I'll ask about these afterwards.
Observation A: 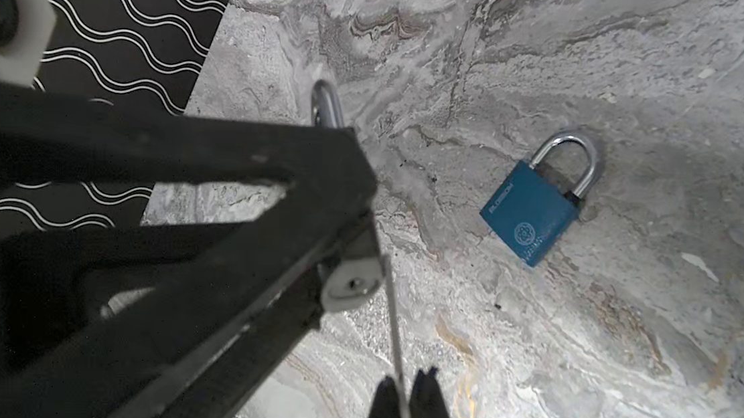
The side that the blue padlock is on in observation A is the right.
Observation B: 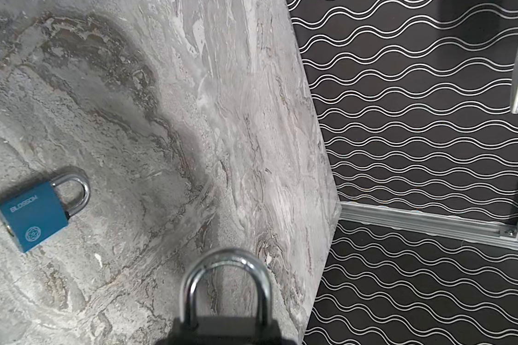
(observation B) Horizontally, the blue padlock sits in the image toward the left.
